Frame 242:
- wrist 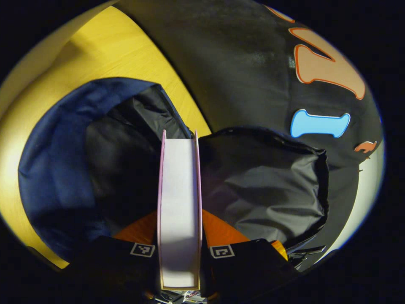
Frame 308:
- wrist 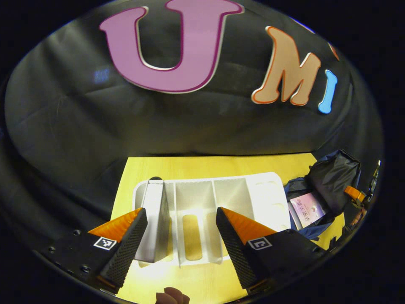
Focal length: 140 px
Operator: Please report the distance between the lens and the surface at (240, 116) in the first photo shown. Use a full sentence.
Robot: Looking through the camera, the surface at (240, 116) in the first photo shown is about 45.2 centimeters away.
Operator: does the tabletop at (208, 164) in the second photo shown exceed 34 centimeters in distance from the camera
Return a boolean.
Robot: true
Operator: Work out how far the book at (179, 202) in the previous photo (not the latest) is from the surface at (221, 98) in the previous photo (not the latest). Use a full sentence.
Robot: From the book at (179, 202) in the previous photo (not the latest) to the surface at (221, 98) in the previous photo (not the latest) it is 37.6 centimeters.
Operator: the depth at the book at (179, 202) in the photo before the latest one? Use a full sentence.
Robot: The book at (179, 202) in the photo before the latest one has a depth from the camera of 10.7 centimeters.
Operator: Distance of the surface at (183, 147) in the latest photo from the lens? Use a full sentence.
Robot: The surface at (183, 147) in the latest photo appears at a camera distance of 45.9 centimeters.
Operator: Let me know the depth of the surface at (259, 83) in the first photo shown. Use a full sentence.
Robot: The surface at (259, 83) in the first photo shown has a depth from the camera of 29.8 centimeters.
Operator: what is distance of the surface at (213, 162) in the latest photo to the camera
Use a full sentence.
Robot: The surface at (213, 162) in the latest photo lies at roughly 55.8 centimeters from the camera.
